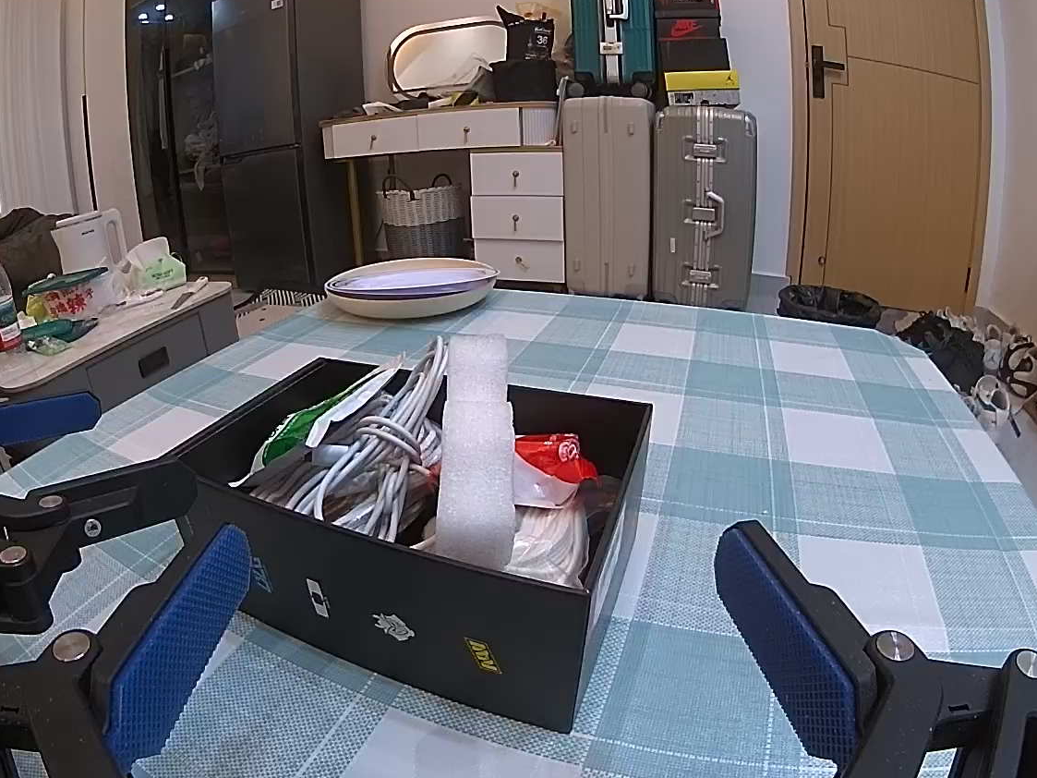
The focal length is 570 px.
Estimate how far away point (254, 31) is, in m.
1.995
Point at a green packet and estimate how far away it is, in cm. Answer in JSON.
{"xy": [299, 435], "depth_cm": 22.0}
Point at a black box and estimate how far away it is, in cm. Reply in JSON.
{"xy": [484, 639], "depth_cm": 16.0}
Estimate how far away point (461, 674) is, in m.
0.173
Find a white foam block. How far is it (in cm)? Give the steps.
Pixel: (479, 356)
Edge pixels: (447, 369), (507, 369)
Size in pixels = 507 - 447 = 60 px
Real size ≈ 2.2 cm
Depth = focal length * real size / size in pixels = 570 * 2.2 / 60 = 20.9 cm
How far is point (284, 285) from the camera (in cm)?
243.4
